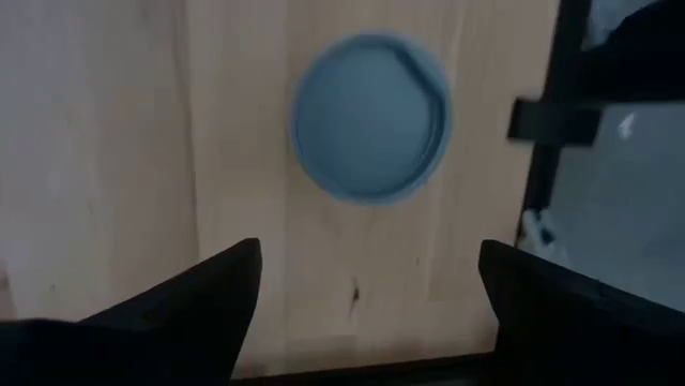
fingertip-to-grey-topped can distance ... 5.0 centimetres.
